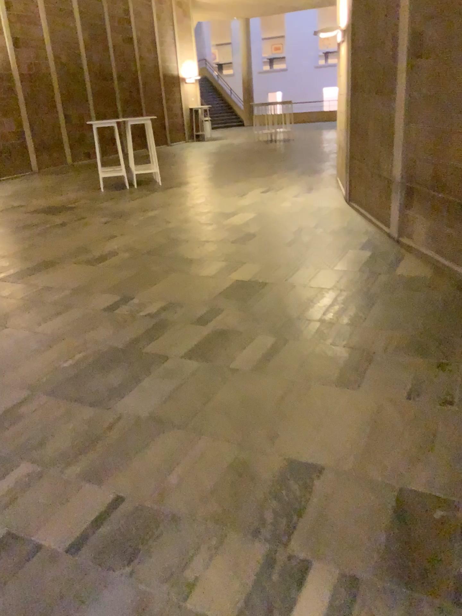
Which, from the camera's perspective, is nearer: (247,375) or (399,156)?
(247,375)

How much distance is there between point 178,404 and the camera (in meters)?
2.58

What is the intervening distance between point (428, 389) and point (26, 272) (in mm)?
3777

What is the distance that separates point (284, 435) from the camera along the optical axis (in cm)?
229

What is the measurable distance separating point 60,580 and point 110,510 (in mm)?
310

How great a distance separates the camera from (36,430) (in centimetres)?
243

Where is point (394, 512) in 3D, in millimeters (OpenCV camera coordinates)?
(590, 756, 1823)

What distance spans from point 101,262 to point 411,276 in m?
2.84

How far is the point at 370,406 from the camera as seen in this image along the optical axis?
2.46 metres

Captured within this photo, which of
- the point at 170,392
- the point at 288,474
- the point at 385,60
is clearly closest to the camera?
the point at 288,474

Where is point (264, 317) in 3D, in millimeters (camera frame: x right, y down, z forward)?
(240, 113, 3521)

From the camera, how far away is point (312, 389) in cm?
264

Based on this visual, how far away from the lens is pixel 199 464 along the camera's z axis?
214 cm

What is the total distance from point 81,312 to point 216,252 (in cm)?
160

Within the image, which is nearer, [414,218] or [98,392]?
[98,392]

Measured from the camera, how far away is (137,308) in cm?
383

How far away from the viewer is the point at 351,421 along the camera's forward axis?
2.36 m

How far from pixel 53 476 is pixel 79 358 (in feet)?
3.57

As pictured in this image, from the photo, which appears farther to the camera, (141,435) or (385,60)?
(385,60)

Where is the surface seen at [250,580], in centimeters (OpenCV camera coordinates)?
(6, 88, 160)

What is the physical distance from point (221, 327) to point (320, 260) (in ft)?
5.06

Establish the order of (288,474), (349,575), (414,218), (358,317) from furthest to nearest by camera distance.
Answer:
(414,218) → (358,317) → (288,474) → (349,575)

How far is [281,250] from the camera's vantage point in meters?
4.89
